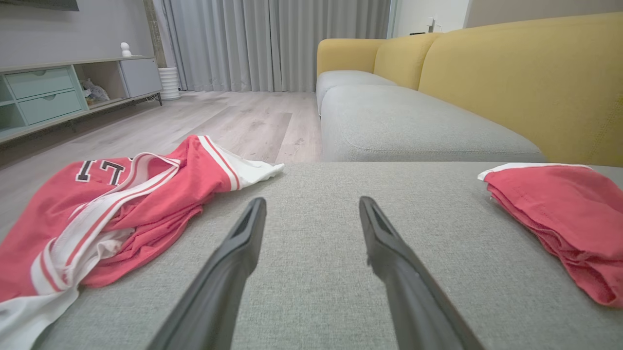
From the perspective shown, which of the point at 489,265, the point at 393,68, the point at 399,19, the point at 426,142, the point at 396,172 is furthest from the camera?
the point at 399,19

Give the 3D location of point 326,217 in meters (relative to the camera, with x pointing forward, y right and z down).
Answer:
(0.262, 0.017, 0.035)

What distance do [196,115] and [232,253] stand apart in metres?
2.451

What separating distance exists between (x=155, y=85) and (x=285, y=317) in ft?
9.829

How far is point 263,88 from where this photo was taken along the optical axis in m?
3.479

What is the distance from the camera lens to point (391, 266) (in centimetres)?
7.7

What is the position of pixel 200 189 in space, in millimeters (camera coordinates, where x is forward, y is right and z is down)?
(264, -124, 5)

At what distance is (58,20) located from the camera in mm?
1702

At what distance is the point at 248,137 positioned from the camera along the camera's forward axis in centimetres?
166.1

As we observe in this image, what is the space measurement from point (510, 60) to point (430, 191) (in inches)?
32.87

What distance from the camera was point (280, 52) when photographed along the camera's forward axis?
3.269 m

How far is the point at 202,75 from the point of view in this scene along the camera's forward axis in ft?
11.083

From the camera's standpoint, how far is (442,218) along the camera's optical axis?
25.8cm

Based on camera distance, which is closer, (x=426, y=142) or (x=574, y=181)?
(x=574, y=181)

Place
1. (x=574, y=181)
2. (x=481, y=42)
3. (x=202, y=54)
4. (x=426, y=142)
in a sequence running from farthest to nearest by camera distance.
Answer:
(x=202, y=54) → (x=481, y=42) → (x=426, y=142) → (x=574, y=181)

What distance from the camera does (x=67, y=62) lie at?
4.858 ft

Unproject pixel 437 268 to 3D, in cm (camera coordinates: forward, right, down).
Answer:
(20.1, 10.7, 7.1)

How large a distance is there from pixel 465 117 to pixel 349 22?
10.023ft

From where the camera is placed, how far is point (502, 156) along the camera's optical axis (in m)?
0.585

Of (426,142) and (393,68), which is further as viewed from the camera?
(393,68)

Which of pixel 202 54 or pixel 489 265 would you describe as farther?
pixel 202 54

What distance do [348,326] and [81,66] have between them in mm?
2885

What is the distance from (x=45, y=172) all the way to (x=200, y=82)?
2.666 metres
